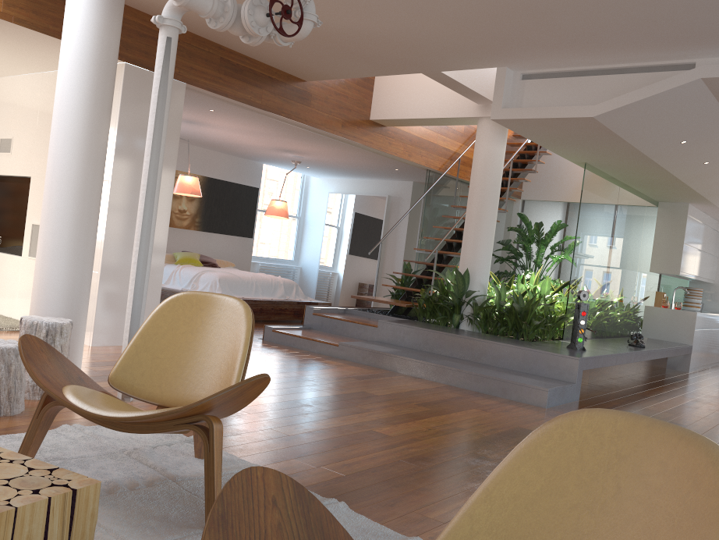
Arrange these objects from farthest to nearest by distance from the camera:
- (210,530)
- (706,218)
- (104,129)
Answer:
(706,218) → (104,129) → (210,530)

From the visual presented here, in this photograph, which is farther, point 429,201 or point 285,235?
point 285,235

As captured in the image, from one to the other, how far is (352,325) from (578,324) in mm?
2267

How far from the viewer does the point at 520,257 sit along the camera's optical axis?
10.1 m

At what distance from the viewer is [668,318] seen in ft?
30.8

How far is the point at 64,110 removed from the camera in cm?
413

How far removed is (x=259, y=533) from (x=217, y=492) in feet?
3.70

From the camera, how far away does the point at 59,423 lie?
3.33m

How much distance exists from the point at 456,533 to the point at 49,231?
3.56 m

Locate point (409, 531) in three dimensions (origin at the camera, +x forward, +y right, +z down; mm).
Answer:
(2517, 184, 951)

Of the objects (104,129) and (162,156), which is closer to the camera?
(162,156)

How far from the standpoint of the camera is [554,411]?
520 cm

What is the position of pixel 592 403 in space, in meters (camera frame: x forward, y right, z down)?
(5.76, 1.95, 1.12)

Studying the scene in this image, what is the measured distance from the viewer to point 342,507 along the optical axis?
264 cm

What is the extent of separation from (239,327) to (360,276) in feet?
29.7

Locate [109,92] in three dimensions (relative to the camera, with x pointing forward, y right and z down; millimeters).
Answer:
(4261, -1531, -1087)

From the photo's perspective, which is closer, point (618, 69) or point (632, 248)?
point (618, 69)

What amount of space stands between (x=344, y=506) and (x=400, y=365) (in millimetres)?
3497

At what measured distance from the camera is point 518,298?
706 cm

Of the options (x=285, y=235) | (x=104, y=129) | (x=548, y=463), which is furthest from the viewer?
(x=285, y=235)

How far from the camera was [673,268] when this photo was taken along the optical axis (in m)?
9.40

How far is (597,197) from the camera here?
25.1ft

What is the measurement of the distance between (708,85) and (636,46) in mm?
621
